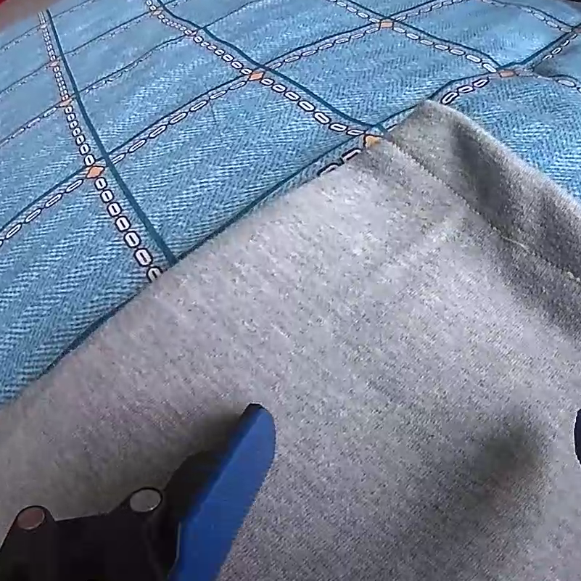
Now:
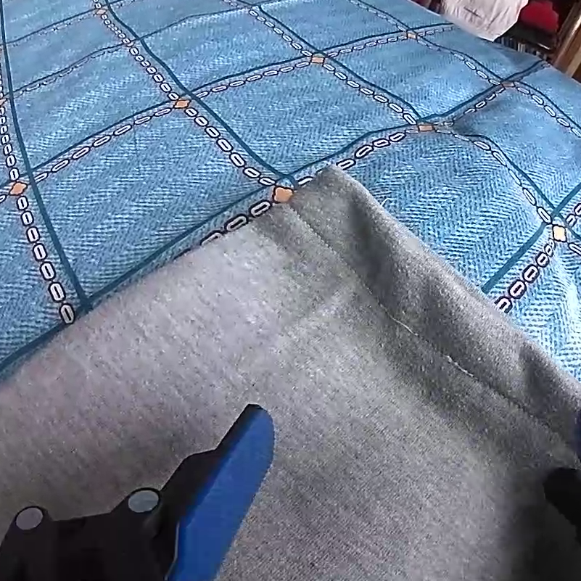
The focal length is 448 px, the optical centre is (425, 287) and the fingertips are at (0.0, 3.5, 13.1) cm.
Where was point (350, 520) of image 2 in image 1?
[478, 455]
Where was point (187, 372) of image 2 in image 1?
[290, 308]
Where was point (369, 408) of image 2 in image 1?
[490, 333]
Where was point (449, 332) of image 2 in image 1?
[569, 245]
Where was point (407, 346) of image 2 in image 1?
[525, 267]
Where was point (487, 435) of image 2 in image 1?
out of view
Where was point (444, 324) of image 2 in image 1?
[563, 237]
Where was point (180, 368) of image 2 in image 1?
[283, 304]
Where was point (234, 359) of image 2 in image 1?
[341, 291]
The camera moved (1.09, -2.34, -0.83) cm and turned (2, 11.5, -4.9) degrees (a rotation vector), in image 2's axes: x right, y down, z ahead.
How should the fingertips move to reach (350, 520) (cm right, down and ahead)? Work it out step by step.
Match in image 1: (478, 455)
Lens distortion: too large to triangulate
Estimated depth ~ 13.4 cm
Right of the camera ~ -2.5 cm
Down from the camera ~ 7.8 cm
From the fingertips = (right, down, depth) - fingertips = (-2.5, 7.8, 13.4) - (0.0, 3.5, 13.1) = (-2.5, 4.3, 0.3) cm
Would closing now pinch that exact spot? no
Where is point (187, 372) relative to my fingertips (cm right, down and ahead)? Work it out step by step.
Match in image 1: (290, 308)
Lens distortion: too large to triangulate
Estimated depth ~ 14.3 cm
Right of the camera ~ -8.6 cm
Down from the camera ~ 3.1 cm
From the fingertips = (right, down, depth) - fingertips = (-8.6, 3.1, 14.3) - (0.0, 3.5, 13.1) = (-8.6, -0.4, 1.2) cm
Would closing now pinch that exact spot? no
